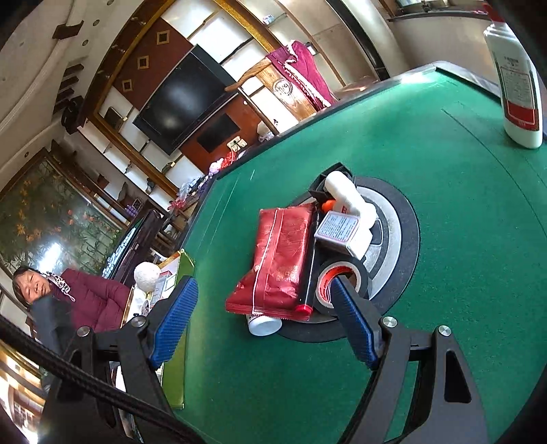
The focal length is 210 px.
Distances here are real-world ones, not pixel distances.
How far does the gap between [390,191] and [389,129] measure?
0.501 ft

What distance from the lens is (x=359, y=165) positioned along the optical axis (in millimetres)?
287

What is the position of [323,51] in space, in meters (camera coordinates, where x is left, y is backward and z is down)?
(-0.517, -1.267, -1.459)

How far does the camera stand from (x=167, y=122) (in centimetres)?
192.0

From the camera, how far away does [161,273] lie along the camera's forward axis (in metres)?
0.39

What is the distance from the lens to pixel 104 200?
2.56 meters

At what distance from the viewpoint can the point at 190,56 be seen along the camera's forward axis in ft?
4.54

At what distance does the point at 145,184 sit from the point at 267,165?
8.726 feet

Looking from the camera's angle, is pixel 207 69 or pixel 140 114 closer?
pixel 207 69

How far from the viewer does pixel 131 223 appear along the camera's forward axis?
2.63m

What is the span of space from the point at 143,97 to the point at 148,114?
0.24 m

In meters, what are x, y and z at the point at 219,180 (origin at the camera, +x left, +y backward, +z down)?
(0.147, -0.700, -0.151)

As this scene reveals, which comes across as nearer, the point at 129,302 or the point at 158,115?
the point at 129,302

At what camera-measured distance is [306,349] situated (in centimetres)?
17.5

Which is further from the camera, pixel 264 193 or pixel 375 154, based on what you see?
pixel 264 193

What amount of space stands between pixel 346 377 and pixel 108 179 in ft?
11.98

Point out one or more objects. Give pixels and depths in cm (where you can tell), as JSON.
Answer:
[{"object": "white ball", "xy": [147, 272], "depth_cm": 37.7}, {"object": "red label", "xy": [516, 92]}, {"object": "small white box", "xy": [337, 227], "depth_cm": 19.1}, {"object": "round grey disc", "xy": [407, 239], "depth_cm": 17.3}, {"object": "tape roll", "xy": [357, 270], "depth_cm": 17.0}, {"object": "black marker", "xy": [309, 273], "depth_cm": 19.2}]

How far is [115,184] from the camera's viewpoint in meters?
2.72
